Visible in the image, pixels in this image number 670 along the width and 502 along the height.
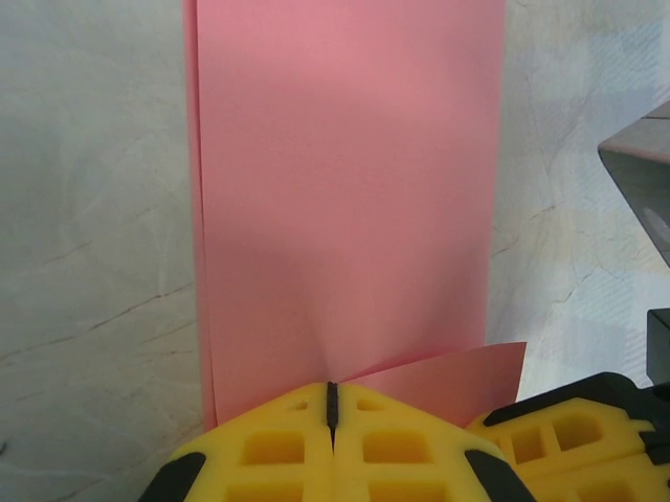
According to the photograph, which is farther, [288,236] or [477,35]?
[477,35]

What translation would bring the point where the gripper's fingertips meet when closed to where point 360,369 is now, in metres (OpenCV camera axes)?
(0.007, -0.006, 0.009)

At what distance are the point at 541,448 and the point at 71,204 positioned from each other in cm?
11.5

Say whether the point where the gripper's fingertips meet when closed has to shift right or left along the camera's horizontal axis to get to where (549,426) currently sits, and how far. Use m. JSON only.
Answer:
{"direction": "right", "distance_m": 0.054}

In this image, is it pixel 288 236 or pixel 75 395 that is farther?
pixel 288 236

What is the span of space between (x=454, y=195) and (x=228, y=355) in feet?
0.264

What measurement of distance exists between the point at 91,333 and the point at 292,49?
6.2 centimetres

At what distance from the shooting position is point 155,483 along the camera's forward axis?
0.056m

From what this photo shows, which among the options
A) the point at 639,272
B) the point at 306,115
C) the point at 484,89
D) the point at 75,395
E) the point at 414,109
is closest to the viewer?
the point at 75,395

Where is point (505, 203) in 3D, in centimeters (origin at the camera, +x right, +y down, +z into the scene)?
(6.3, -1.7, 14.6)

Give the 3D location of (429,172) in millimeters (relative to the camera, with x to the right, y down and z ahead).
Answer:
(28, -22, 112)

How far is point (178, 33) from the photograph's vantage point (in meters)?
0.065

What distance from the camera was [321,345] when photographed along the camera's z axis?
3.64 inches

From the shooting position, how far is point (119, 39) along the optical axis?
60 mm

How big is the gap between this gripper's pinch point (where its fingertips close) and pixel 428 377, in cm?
3.4

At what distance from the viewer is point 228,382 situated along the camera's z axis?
0.078 metres

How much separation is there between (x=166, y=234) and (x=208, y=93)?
2.5 centimetres

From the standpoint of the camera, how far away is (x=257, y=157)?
0.077 meters

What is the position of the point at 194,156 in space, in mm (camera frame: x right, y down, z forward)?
(-23, -16, 69)

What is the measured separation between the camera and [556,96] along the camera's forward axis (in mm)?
166

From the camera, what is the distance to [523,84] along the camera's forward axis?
14.6 cm

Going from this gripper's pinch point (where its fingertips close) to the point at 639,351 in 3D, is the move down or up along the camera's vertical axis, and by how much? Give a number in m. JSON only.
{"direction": "down", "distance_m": 0.047}

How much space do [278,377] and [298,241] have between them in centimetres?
2.9

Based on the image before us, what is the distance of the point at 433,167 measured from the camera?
0.373 feet

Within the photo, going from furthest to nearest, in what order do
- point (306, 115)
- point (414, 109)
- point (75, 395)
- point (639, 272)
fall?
1. point (639, 272)
2. point (414, 109)
3. point (306, 115)
4. point (75, 395)

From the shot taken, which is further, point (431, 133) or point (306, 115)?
point (431, 133)

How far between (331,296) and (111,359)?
0.149 ft
